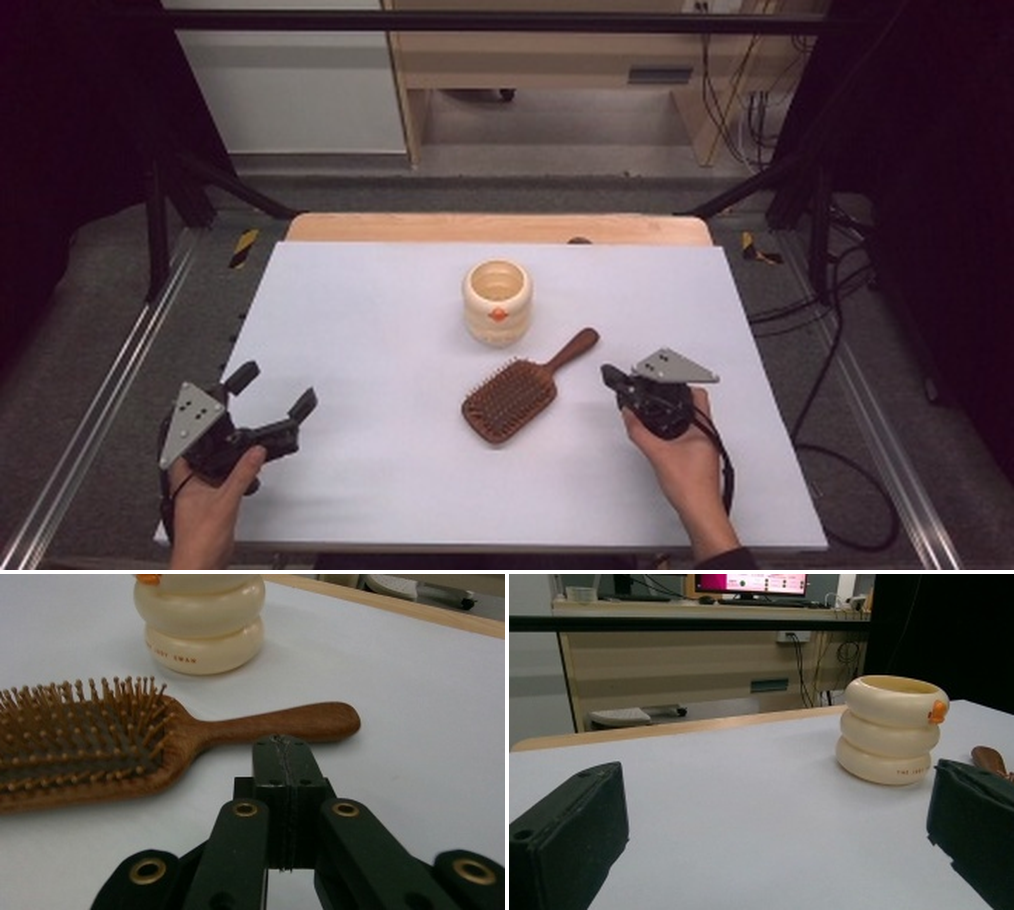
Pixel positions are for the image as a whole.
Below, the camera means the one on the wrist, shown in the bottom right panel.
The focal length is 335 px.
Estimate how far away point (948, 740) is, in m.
0.483
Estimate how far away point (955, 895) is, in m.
0.225
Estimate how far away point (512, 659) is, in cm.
118.5
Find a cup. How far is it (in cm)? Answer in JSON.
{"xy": [891, 727], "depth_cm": 32.9}
